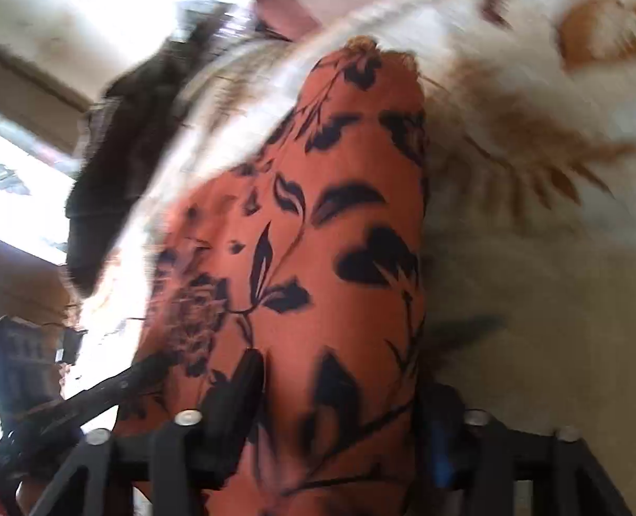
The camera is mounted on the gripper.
1. Which one is farther, camera-wise: the spot at [442, 61] or the spot at [215, 473]?
spot at [442, 61]
2. Could you estimate how far the spot at [150, 27] is from the camera (cm)? Just the number.
71.8
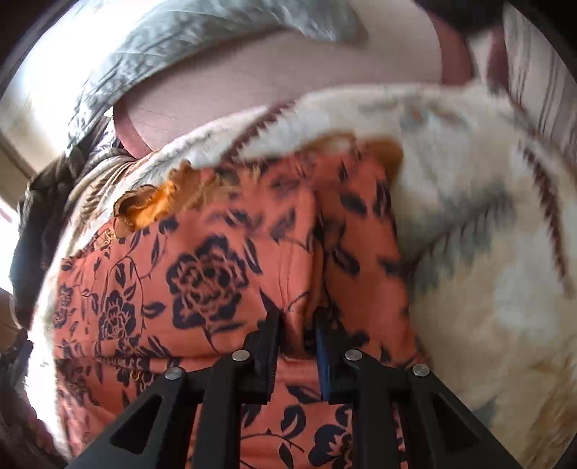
3. Which one is farther, camera-wise: the spot at [210, 132] or the spot at [176, 314]?
spot at [210, 132]
4. Could you estimate how far the spot at [210, 248] is from the camera (cm)? Just the number.
16.1
